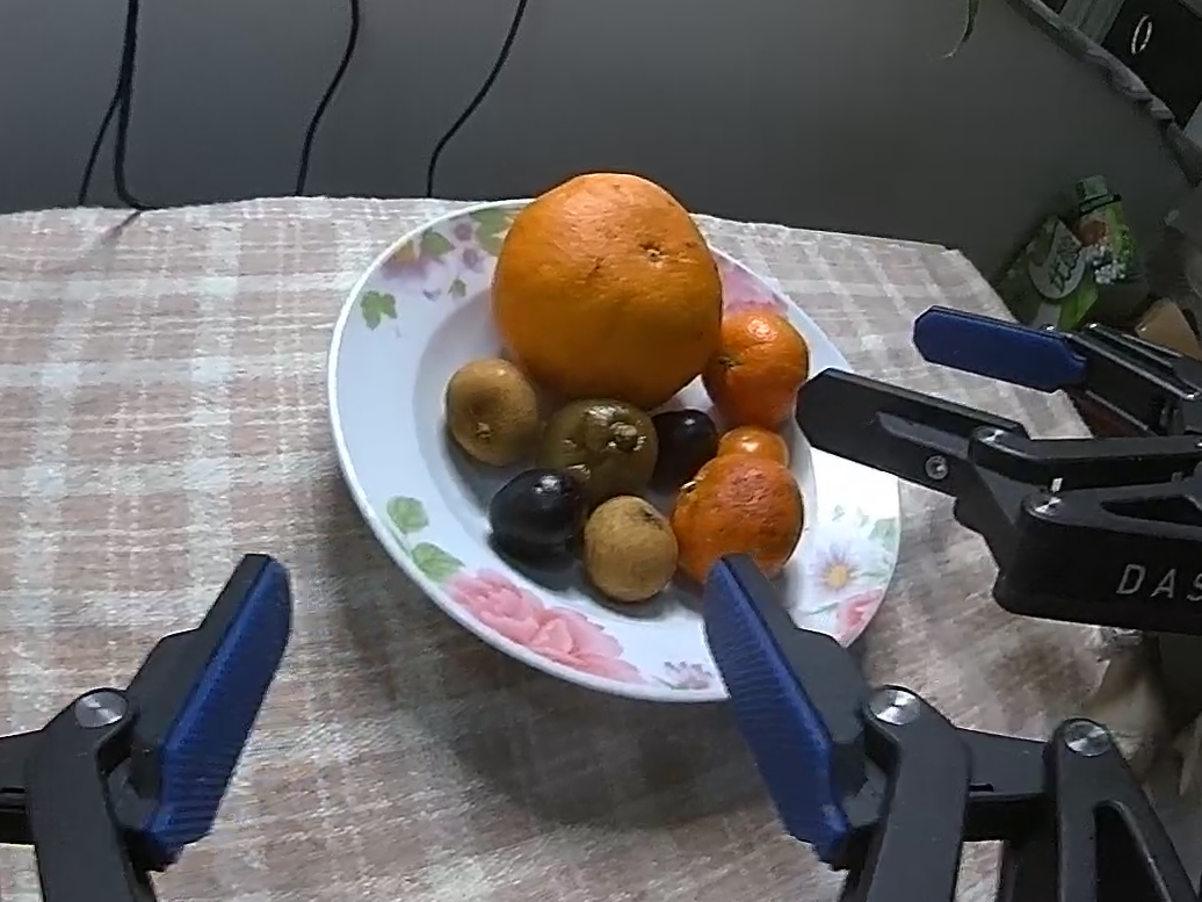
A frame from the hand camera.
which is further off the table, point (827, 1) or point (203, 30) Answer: Point (827, 1) is higher.
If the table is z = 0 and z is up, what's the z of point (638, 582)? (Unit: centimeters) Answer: Its height is 2.0 centimeters.
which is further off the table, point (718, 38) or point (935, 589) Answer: Point (718, 38) is higher.
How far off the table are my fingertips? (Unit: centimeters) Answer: The tips are 5.2 centimeters up.
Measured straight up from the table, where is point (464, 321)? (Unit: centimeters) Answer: Its height is 1.7 centimeters.
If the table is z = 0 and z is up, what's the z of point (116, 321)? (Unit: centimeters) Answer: It's 0.0 centimeters up.
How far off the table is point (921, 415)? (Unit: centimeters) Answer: It's 8.6 centimeters up.
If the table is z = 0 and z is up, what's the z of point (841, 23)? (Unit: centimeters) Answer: Its height is 9.0 centimeters.
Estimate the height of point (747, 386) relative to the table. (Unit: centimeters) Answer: Its height is 3.1 centimeters.
